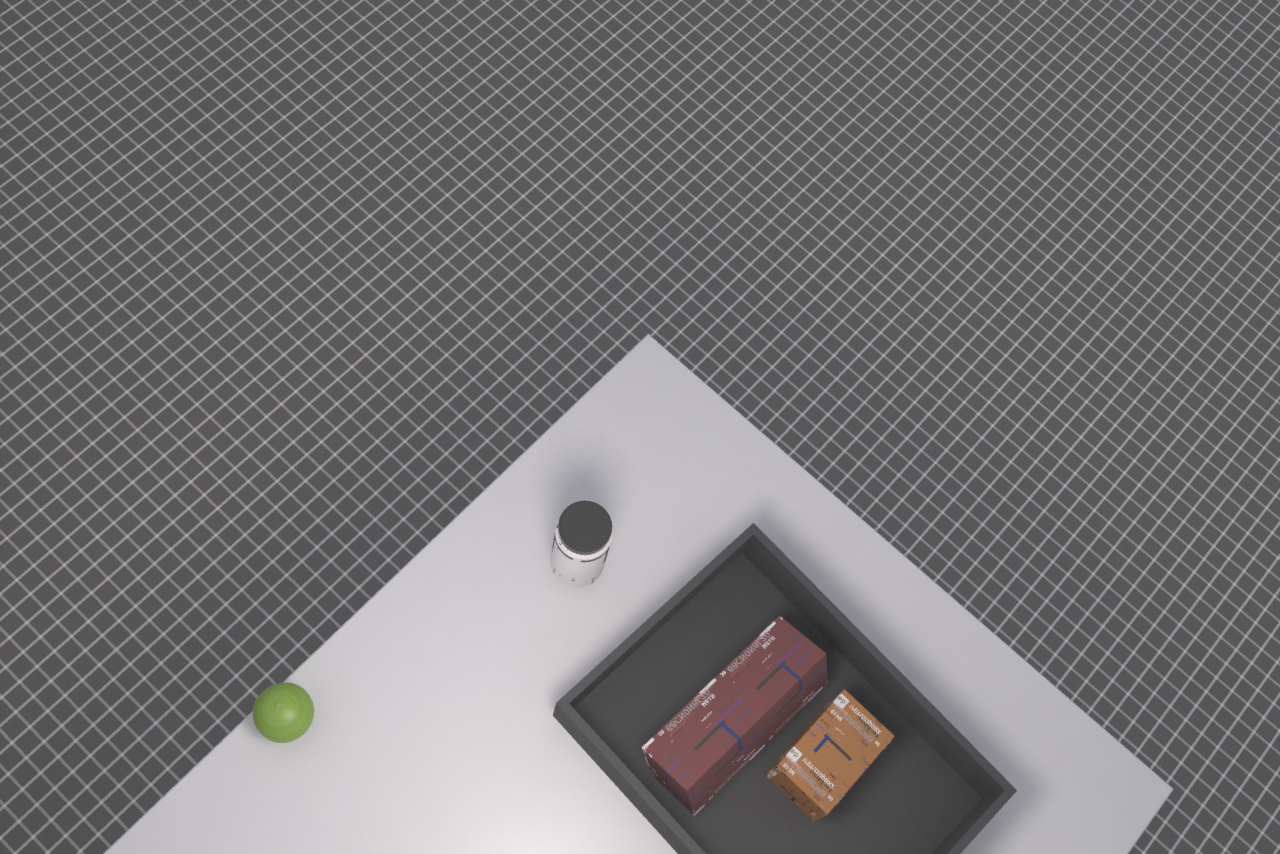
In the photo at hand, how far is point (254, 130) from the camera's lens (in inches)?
101.81

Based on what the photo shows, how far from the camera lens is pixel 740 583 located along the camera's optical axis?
156.3 centimetres

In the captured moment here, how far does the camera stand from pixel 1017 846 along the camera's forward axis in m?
1.49

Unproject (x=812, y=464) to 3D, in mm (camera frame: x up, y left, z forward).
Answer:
(-68, -314, 2450)

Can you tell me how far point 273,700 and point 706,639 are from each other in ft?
1.57

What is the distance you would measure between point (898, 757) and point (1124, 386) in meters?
1.33

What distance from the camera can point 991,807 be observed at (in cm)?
142.4

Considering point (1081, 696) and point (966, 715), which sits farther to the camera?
point (1081, 696)

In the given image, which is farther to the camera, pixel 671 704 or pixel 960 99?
pixel 960 99

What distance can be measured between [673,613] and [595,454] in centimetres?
21.8

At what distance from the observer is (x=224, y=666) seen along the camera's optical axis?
86.65 inches

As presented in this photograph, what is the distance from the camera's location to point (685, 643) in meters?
1.53

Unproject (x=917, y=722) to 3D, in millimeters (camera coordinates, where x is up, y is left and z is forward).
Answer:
(-329, -309, 1500)

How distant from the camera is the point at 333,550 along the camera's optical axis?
229.3cm

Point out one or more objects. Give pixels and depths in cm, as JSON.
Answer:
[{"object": "jar", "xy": [581, 543], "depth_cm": 141.9}]

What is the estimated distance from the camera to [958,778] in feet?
4.94

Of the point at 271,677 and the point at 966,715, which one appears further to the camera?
the point at 271,677

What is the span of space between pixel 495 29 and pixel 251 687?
1388 mm
